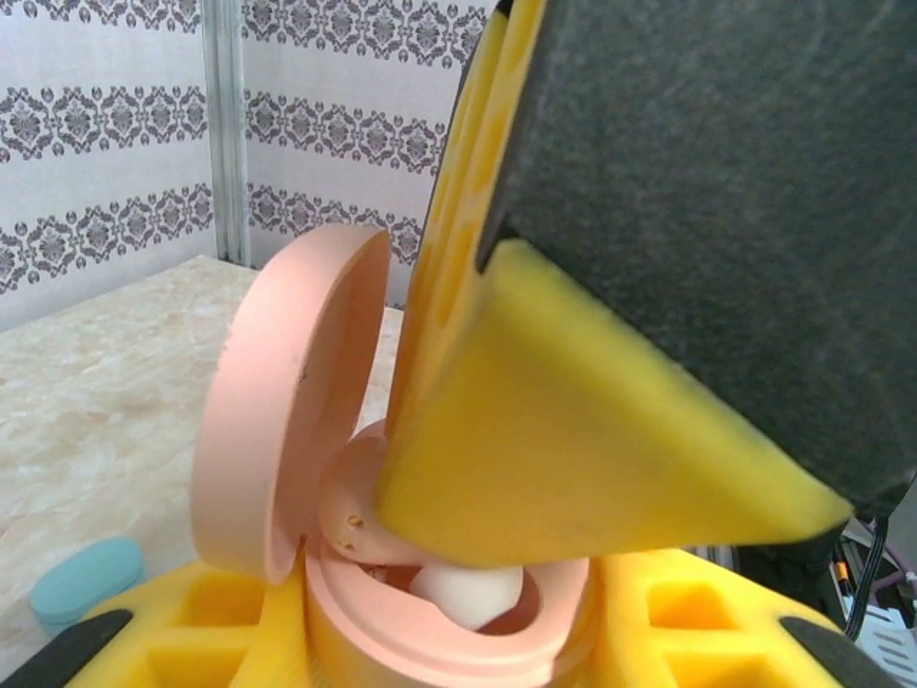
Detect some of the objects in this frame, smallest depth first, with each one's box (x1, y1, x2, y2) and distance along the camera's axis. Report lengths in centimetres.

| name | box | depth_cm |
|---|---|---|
| white ball | [410, 563, 523, 631] | 6.4 |
| teal round lid | [30, 538, 143, 624] | 33.4 |

